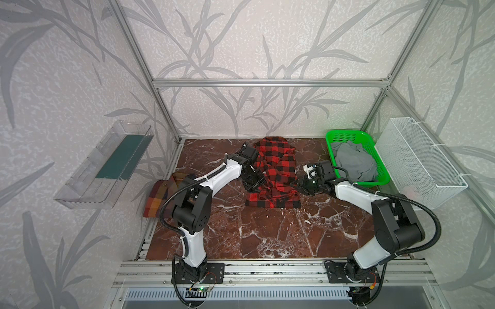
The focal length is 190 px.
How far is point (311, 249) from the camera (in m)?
0.818
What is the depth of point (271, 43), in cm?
85.5
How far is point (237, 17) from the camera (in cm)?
77.4
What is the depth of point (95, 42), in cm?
66.4
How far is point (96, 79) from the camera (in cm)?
66.6
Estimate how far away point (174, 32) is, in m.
0.814
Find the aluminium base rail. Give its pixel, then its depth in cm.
(229, 274), 77.1 cm
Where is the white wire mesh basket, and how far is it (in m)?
(429, 181), 0.623 m
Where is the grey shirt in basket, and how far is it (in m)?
(354, 161), 1.064 m
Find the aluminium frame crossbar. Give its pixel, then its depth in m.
(158, 84), 0.960 m
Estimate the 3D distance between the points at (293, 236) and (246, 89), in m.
0.777
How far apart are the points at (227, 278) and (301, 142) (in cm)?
85.2
